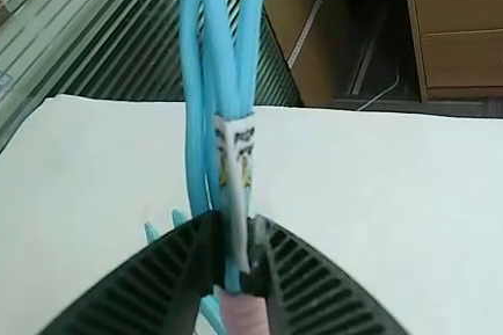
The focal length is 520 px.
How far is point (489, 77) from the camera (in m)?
1.478
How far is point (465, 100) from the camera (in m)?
1.566
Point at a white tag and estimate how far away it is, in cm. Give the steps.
Position in the image: (235, 135)
Edges: (234, 119), (234, 257)
Size in pixels = 257 - 119 = 138 px
Real size ≈ 3.6 cm
Depth = focal length × real size / size in pixels = 520 × 3.6 / 138 = 13.6 cm
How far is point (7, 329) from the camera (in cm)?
52.3
